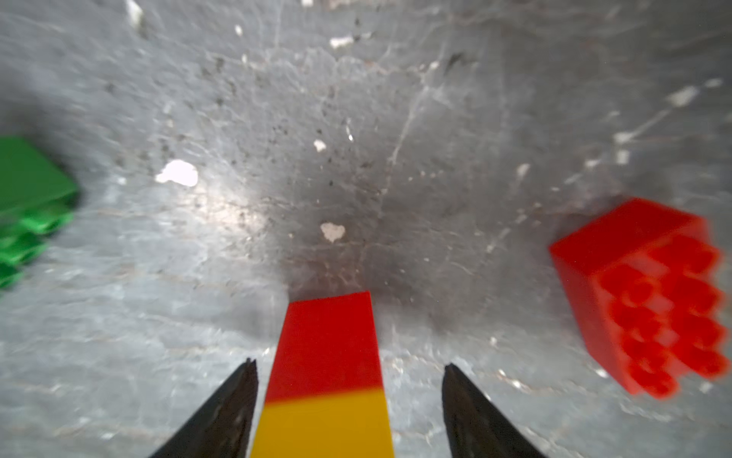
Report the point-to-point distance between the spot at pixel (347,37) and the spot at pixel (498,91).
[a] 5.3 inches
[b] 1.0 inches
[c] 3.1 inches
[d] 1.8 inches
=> d
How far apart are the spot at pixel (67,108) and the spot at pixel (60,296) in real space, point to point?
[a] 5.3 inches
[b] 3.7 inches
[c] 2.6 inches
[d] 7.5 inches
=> c
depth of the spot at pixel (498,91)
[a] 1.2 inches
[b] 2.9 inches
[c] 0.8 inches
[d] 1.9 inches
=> b
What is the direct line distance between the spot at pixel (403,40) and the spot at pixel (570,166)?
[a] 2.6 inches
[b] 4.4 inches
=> a
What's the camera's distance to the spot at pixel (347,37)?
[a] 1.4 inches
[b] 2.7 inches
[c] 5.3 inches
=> b
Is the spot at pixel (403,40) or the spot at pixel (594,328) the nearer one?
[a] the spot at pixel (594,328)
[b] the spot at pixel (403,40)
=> b
